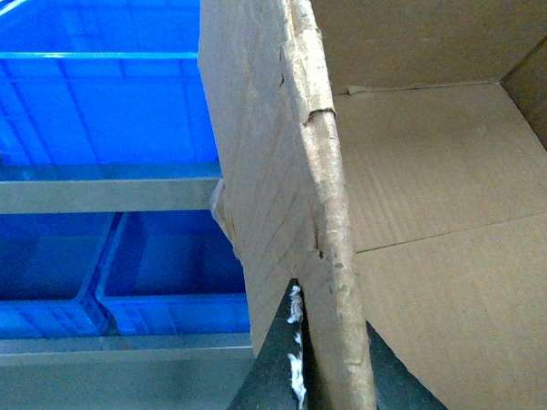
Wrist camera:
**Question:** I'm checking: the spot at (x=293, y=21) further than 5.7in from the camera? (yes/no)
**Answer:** no

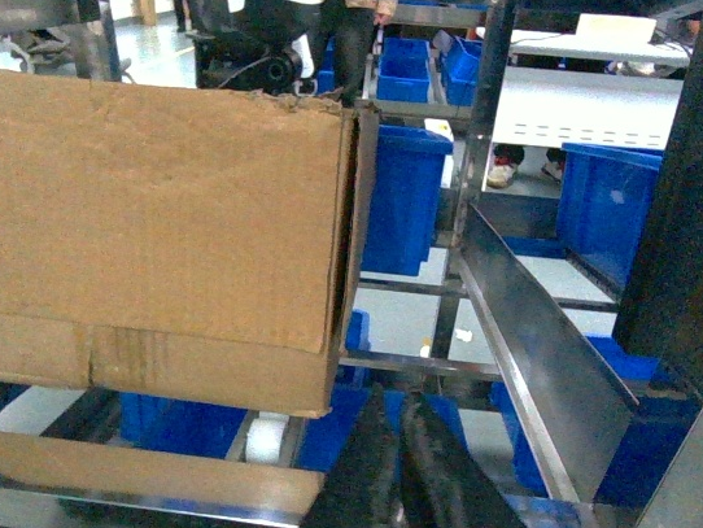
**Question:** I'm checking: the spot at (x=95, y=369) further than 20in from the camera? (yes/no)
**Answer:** no

